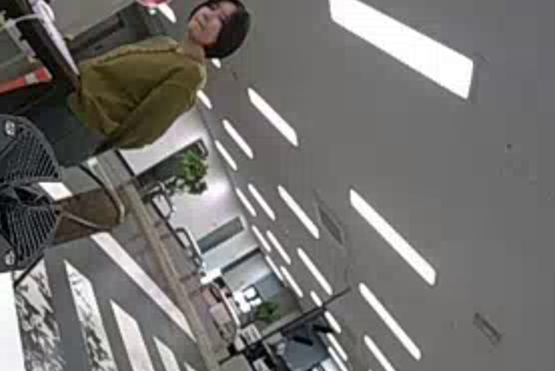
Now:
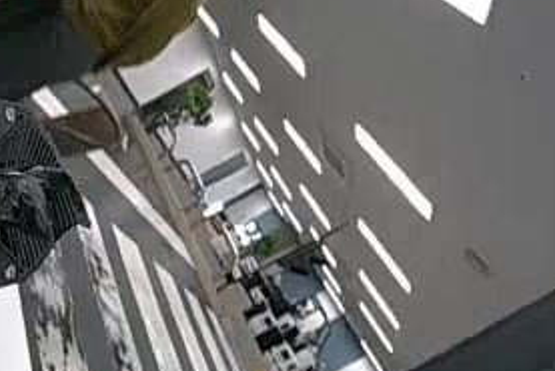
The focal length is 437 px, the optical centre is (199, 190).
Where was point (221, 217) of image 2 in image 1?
[219, 284]
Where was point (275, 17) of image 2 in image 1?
[265, 90]
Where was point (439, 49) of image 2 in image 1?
[426, 120]
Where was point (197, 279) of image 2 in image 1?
[198, 353]
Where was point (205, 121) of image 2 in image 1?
[200, 189]
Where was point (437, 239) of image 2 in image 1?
[443, 304]
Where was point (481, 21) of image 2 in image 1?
[464, 95]
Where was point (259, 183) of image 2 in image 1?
[256, 247]
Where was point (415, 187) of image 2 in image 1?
[416, 252]
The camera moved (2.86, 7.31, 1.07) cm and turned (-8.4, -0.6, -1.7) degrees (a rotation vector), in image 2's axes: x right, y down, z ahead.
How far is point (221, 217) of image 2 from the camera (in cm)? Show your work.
In image 1: (219, 284)
Lens distortion: small
Without the rotation = (219, 284) rotated by (8.4, 0.6, 1.7) degrees = (221, 219)
Disparity in y = 219 - 217 = 2 px, too small to triangulate
Depth by eye ~ 907.3 cm
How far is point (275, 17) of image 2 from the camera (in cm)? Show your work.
In image 1: (265, 90)
Lens distortion: small
Without the rotation = (265, 90) rotated by (8.4, 0.6, 1.7) degrees = (277, 22)
Disparity in y = 22 - 17 = 5 px, too small to triangulate
Depth by eye ~ 547.4 cm
